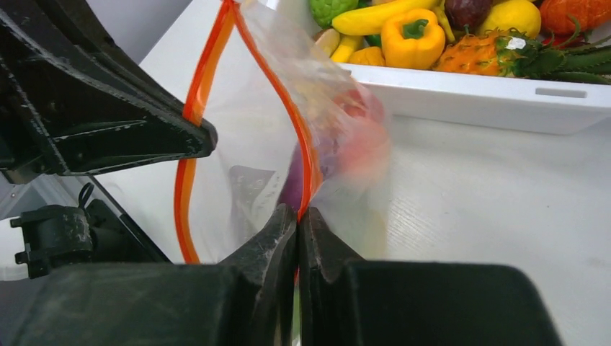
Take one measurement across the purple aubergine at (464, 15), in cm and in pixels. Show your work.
True size ≈ 4.6 cm
Endpoints: (447, 15), (487, 15)
Size in pixels = 487 − 447 = 40 px
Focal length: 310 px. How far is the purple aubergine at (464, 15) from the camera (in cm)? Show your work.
Distance from the camera = focal length × true size / size in pixels = 310 × 4.6 / 40 = 35.6 cm
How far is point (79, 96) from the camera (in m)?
0.163
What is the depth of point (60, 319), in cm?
3.0
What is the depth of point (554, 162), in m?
0.389
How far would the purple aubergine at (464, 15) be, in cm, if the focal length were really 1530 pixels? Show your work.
Distance from the camera = focal length × true size / size in pixels = 1530 × 4.6 / 40 = 175.9 cm
